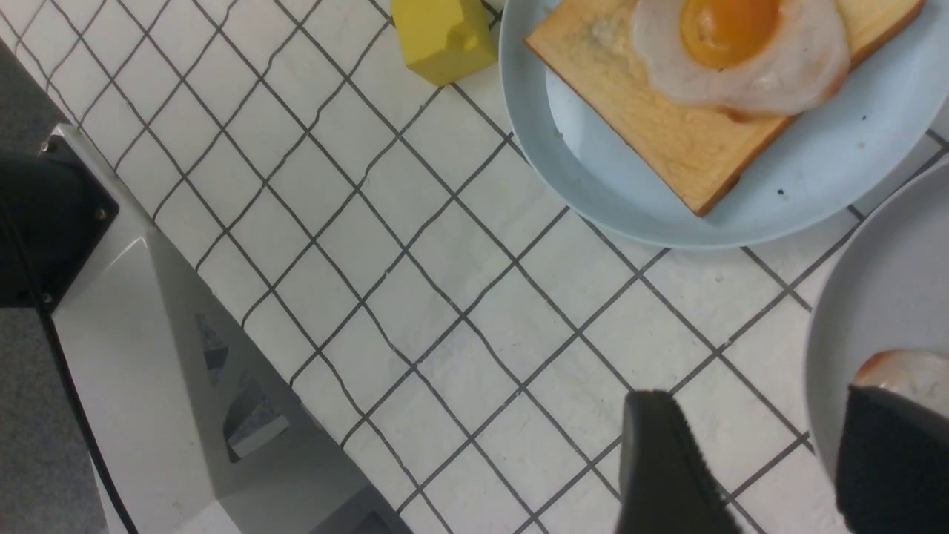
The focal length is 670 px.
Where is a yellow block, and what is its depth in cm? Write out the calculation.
Position in the image: (442, 33)
Opposite edges: (399, 43), (495, 43)
Size in pixels = 495 − 399 = 96 px
Real size ≈ 4.7 cm
Distance from the camera = focal length × real size ÷ size in pixels = 670 × 4.7 ÷ 96 = 32.8 cm
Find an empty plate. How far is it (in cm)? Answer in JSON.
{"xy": [609, 185], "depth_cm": 31.8}
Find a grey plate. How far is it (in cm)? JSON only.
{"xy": [867, 296], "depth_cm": 27.2}
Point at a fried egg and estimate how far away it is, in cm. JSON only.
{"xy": [734, 52], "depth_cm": 27.7}
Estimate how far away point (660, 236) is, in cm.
29.5
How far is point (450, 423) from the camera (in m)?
0.348
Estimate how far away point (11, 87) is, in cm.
151.4
